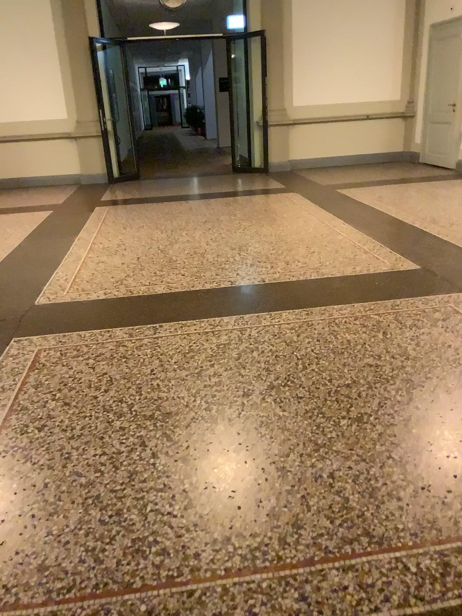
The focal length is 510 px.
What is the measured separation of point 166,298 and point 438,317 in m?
1.66

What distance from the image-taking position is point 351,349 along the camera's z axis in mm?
2574

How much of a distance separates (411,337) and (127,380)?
4.77 ft

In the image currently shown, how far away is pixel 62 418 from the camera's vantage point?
2123 millimetres

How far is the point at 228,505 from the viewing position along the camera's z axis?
162cm

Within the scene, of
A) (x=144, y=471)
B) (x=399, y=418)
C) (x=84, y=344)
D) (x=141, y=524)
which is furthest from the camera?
(x=84, y=344)

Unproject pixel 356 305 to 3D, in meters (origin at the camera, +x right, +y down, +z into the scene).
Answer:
(0.76, 0.03, 3.09)

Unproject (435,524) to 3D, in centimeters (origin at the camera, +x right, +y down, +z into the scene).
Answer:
(60, 66, 150)

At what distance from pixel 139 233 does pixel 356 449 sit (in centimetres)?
353

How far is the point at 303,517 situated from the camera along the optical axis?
1555 mm

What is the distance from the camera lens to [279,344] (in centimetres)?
267

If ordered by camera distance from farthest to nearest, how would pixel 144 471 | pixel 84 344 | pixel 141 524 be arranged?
pixel 84 344
pixel 144 471
pixel 141 524

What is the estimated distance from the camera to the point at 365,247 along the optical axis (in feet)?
14.0

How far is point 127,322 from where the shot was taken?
3045 millimetres

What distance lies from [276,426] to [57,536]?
0.87 meters

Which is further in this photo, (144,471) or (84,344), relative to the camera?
(84,344)

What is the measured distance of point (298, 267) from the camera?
12.6 feet

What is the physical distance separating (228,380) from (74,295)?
165 cm

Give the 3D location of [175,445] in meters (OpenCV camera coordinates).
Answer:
(-0.20, 0.54, 1.92)

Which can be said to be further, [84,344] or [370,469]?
[84,344]

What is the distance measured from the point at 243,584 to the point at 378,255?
10.3ft

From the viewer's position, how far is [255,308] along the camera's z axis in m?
3.14

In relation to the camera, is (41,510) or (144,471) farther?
(144,471)
